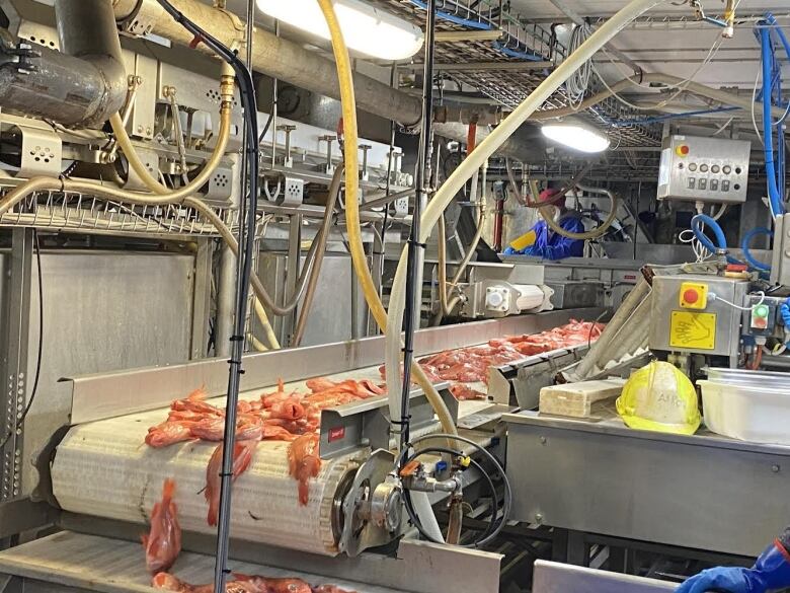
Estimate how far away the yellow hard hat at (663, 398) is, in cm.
277.1
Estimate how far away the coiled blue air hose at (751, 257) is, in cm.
414.5
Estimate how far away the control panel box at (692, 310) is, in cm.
288.9
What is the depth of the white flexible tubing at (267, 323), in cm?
432.0
